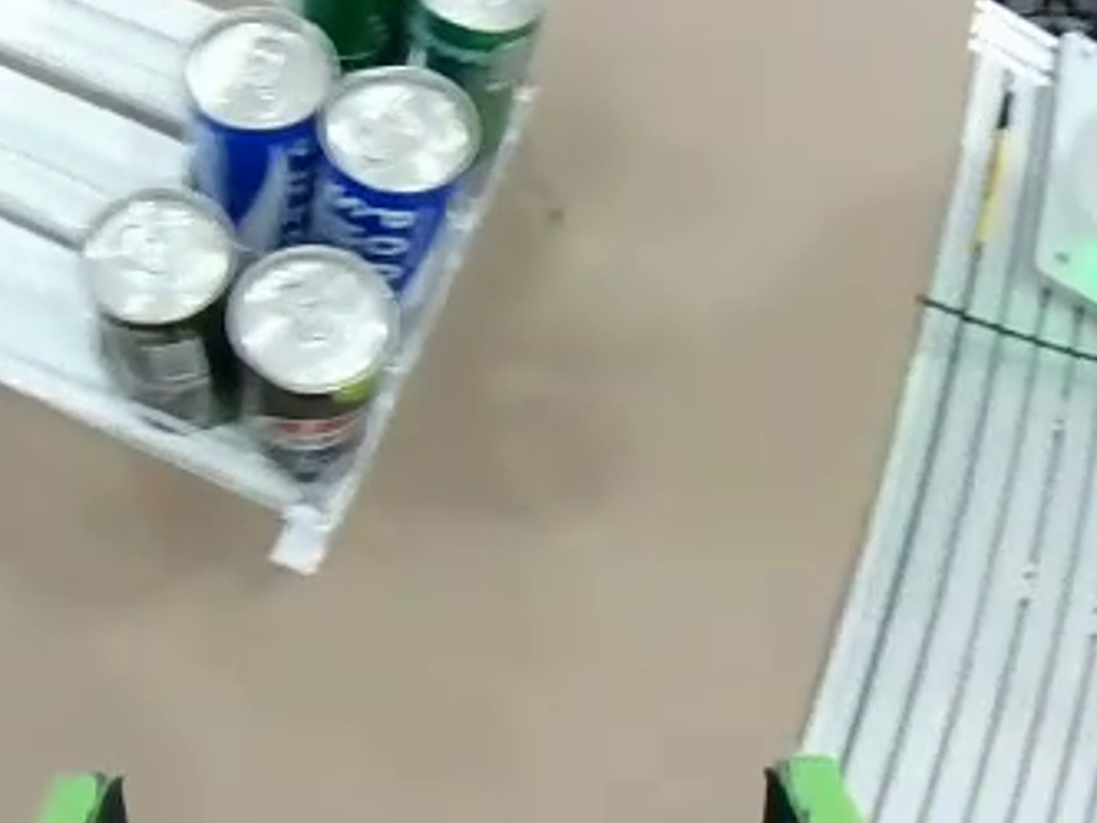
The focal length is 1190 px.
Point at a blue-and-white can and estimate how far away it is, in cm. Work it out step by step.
Pixel: (259, 71)
Edge pixels: (192, 116), (318, 140)
Size in the image = sqrt((318 - 192)^2 + (140 - 116)^2) = 128 px
True size ≈ 4.4 cm
Depth = focal length * true size / size in the image = 1190 * 4.4 / 128 = 40.9 cm
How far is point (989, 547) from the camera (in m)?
0.681
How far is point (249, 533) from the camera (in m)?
0.484
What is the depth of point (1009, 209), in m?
0.784
